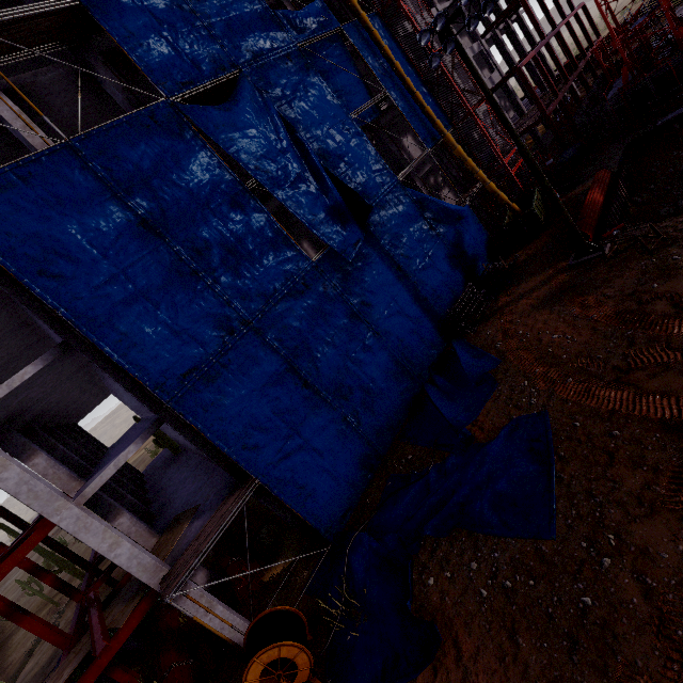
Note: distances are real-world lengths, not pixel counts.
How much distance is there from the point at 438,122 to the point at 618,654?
2392 centimetres

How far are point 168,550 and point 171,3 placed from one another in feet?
70.1

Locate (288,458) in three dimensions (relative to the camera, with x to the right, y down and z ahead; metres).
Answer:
(-1.95, 4.31, 12.59)

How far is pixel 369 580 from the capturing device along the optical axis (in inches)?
411

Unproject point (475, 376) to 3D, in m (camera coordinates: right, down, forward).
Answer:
(5.54, 1.44, 14.13)

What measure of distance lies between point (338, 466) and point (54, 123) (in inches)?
741

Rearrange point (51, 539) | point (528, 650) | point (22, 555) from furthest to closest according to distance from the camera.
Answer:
1. point (51, 539)
2. point (22, 555)
3. point (528, 650)

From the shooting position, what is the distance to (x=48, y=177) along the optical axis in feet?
34.1

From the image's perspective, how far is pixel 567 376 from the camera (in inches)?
439

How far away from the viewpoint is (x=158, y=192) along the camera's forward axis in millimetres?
11992

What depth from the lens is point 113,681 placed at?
15.3 metres

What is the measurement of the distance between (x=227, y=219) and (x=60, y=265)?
5549 millimetres

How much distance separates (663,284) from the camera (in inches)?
442

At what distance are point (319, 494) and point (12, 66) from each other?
23192mm

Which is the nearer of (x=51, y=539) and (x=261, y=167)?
(x=261, y=167)

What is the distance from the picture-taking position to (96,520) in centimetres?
1087

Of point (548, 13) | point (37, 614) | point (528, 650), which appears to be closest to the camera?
point (528, 650)

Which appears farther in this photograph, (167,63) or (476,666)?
(167,63)

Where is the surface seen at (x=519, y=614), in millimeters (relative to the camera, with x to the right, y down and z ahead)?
(3813, 5851, 7328)

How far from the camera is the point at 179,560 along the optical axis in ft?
37.1

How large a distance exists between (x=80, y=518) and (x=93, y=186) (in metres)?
10.5

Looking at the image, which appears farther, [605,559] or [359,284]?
[359,284]

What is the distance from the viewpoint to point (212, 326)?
1208 cm
